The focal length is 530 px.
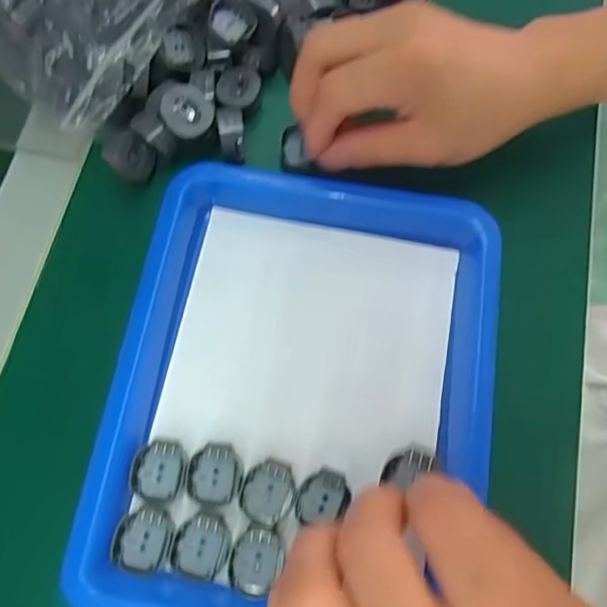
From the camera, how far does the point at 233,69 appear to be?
313 mm

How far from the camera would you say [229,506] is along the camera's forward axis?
24.4cm

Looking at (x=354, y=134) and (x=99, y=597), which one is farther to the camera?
(x=354, y=134)

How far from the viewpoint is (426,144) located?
10.19 inches

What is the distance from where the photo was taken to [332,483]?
0.248 meters

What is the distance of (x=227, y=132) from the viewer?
0.285m

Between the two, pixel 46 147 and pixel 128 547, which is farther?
pixel 46 147

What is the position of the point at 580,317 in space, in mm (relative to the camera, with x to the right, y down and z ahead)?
(153, 8, 292)

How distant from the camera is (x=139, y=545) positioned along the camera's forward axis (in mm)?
237

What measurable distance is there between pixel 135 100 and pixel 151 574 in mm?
244

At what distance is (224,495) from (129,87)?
0.716ft

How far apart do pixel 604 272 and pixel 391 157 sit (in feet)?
3.148

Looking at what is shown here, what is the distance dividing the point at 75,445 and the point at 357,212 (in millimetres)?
341

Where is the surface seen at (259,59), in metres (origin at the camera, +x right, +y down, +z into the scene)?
(-0.026, -0.144, 0.313)

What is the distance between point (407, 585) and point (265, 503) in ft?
0.334

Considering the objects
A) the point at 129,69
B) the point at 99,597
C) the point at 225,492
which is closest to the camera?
the point at 99,597

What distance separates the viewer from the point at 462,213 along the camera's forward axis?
27.2 centimetres

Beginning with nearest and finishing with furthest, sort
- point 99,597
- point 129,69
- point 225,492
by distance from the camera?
point 99,597 → point 225,492 → point 129,69

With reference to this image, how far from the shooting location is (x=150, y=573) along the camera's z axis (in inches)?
9.15

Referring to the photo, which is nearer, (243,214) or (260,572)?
(260,572)

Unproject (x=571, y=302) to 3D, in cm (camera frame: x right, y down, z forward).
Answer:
(14.9, -0.1, 29.4)

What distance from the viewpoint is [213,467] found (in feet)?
0.819

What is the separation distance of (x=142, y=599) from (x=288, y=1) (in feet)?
1.043
